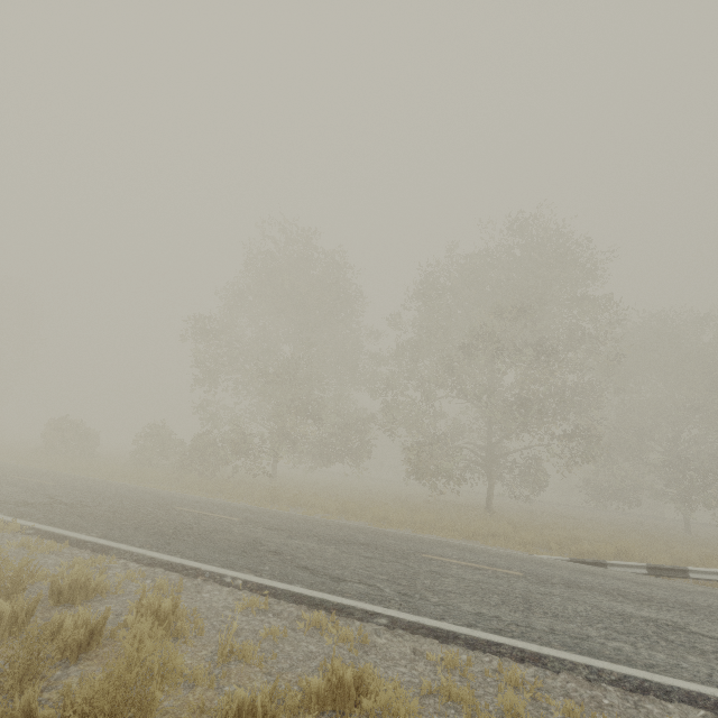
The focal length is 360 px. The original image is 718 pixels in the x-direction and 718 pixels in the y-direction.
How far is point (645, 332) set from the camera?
93.6ft

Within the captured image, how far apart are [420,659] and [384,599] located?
137cm

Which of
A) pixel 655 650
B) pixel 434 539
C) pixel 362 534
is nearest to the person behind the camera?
pixel 655 650

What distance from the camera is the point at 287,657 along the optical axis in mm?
4105

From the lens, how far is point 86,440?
25.3m

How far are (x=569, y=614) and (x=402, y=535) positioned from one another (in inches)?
232

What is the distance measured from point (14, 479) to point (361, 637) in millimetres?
14136

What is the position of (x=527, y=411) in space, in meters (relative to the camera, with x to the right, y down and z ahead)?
(9.08, 2.80, 19.30)

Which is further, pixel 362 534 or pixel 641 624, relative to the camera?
pixel 362 534

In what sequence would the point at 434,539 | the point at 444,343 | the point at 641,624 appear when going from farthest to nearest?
the point at 444,343
the point at 434,539
the point at 641,624

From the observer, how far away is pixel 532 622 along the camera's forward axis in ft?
18.1

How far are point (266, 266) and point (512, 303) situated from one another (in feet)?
50.6

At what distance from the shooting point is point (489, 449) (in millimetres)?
23062

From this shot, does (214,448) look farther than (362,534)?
Yes

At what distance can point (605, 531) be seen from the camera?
20.1 meters

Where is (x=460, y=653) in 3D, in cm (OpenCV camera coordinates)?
(132, 382, 465)

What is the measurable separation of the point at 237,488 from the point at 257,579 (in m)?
12.9

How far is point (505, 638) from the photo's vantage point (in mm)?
4934

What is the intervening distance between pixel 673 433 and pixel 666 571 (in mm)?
22397

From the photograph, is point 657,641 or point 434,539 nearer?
point 657,641

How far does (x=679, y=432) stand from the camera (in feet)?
84.1

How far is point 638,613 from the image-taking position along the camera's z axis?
640cm
